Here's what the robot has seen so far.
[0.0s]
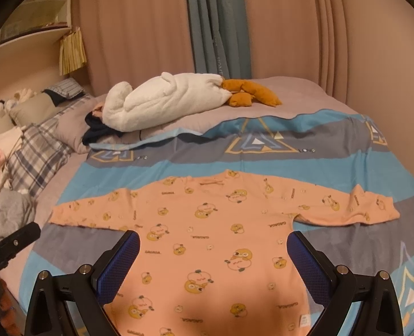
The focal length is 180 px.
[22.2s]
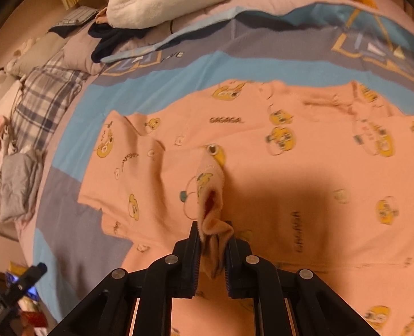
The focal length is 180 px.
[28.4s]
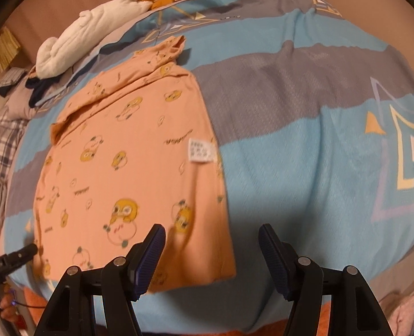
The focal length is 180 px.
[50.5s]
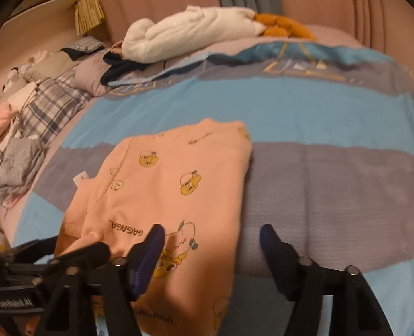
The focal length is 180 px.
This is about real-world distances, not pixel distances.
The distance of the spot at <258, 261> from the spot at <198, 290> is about 62 millimetres.
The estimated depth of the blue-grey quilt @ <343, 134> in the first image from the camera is 496 millimetres.
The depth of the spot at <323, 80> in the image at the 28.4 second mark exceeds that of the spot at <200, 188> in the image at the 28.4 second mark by 31 millimetres.
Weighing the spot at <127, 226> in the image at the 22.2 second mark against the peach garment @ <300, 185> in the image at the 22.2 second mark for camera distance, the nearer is the peach garment @ <300, 185> in the image at the 22.2 second mark.
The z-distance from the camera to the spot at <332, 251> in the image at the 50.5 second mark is 108 millimetres.
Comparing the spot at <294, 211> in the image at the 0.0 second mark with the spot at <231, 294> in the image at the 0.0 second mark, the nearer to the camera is the spot at <231, 294> in the image at the 0.0 second mark.
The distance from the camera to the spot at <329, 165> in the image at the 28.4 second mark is 123 millimetres.
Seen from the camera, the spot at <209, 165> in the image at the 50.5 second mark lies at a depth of 148 millimetres.
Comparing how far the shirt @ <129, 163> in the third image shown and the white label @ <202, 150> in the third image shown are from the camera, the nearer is the white label.
